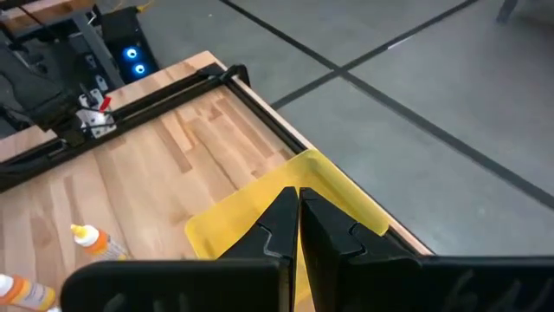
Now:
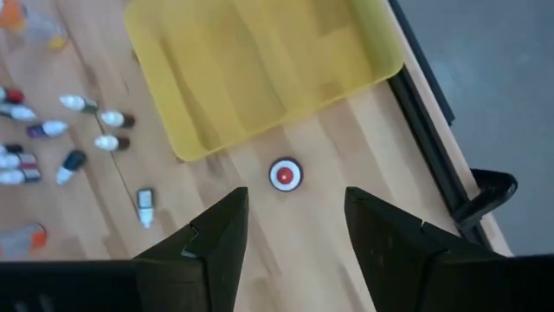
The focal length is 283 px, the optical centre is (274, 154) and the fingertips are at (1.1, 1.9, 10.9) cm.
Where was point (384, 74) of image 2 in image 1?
[379, 233]
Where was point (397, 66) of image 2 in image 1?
[385, 227]
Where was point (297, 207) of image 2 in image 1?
out of view
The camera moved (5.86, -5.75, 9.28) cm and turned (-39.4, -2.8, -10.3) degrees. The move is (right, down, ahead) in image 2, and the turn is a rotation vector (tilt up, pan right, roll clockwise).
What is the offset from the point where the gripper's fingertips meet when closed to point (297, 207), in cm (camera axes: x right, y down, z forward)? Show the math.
In image 1: out of view, so can't triangulate
Estimated depth ≈ 35.1 cm
Right of the camera = (x − centre x) × depth / focal length = (297 − 274) × 35.1 / 283 = 2.9 cm
Down from the camera = (y − centre y) × depth / focal length = (207 − 154) × 35.1 / 283 = 6.6 cm
Offset = (right, down, depth) − fingertips = (2.9, 6.6, 35.1) − (1.1, 1.9, 10.9) = (1.8, 4.7, 24.2) cm
If I closed now, would that point be between the fingertips? no
